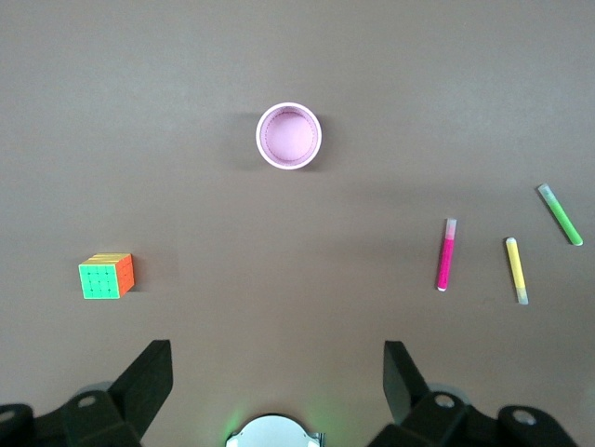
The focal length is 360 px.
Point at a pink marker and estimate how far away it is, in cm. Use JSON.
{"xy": [451, 223], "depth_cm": 62.2}
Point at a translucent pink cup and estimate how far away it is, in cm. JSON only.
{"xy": [288, 129], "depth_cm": 57.8}
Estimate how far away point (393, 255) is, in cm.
64.0
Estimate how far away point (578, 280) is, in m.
0.656
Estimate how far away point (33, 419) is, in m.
0.104
